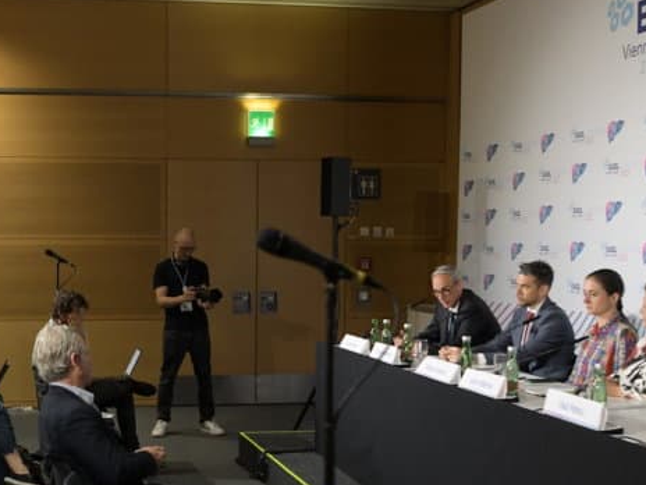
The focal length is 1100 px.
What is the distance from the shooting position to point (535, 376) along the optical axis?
5.69 meters

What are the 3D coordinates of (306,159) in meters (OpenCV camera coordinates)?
(-0.17, -0.78, 10.73)

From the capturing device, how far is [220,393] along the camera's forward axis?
10.4 meters

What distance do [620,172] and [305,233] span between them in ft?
11.9

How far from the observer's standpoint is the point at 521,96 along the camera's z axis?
9.23m

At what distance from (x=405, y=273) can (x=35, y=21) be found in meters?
4.23

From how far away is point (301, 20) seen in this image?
1073 centimetres

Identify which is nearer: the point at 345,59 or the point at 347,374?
the point at 347,374

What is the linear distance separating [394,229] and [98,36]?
11.0 ft

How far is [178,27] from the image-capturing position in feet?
34.1

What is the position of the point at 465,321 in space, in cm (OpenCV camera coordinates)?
(90, 51, 721)

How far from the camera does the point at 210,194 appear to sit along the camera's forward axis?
1048cm

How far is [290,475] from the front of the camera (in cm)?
644

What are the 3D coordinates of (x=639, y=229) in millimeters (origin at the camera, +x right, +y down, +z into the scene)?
(2014, -68, 7493)

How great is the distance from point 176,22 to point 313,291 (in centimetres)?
286

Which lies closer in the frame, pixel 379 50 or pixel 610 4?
pixel 610 4

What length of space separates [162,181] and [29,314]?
176cm

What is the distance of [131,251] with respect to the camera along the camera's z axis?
33.8 ft

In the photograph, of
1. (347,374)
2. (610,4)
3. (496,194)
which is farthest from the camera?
(496,194)

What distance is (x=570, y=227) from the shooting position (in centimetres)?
840

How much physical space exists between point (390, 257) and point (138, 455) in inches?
272

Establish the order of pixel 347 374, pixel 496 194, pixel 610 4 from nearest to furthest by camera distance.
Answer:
pixel 347 374 → pixel 610 4 → pixel 496 194

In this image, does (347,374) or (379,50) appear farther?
(379,50)
